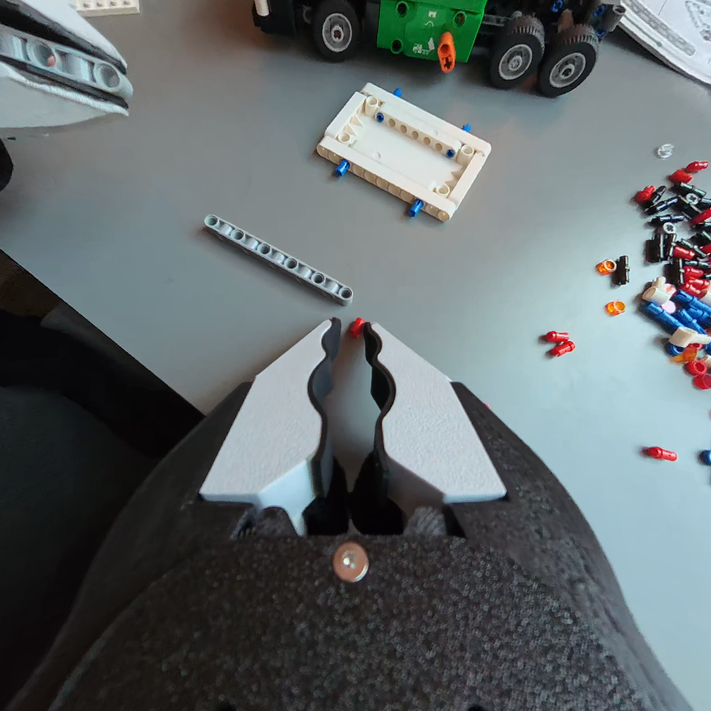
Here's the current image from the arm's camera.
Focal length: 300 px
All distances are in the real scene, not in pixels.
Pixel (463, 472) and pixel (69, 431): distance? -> 0.231 m
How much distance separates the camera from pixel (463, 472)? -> 0.068 m
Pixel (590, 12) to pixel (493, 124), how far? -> 0.074 m
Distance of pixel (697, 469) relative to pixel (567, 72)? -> 0.235 m
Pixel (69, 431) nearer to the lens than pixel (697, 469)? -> no
